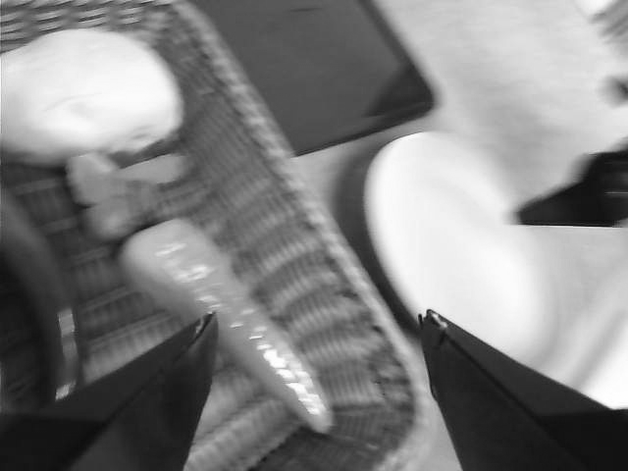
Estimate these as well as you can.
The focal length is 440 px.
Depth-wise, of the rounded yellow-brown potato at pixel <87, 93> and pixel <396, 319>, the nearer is the rounded yellow-brown potato at pixel <87, 93>.
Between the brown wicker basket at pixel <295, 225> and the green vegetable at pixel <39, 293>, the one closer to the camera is the green vegetable.
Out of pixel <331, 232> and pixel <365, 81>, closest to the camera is pixel <331, 232>.
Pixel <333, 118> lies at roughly 37.1 cm from the camera.
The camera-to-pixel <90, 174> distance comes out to 20.7 cm.
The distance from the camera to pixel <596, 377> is 38.8 cm.
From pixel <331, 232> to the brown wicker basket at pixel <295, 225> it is 2.0 cm.
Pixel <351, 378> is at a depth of 9.0 cm.
